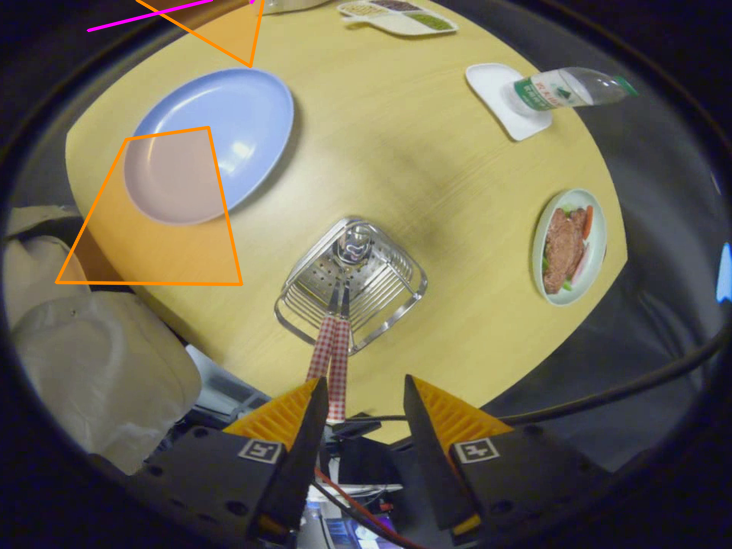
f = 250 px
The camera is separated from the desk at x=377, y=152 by 9.3 inches.
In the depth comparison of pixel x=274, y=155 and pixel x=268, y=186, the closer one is pixel x=274, y=155.
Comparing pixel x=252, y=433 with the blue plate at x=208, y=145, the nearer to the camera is pixel x=252, y=433.
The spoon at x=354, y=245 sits 10.1 inches from the camera.
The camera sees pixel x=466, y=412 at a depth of 3.6 inches.
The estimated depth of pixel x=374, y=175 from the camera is 9.6 inches.
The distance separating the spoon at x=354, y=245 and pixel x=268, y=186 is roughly 4.6 inches.
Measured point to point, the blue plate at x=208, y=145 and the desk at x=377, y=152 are 7.5 inches apart.
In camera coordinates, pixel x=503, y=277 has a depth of 12.0 inches.
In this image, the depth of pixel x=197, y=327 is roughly 10.9 inches.
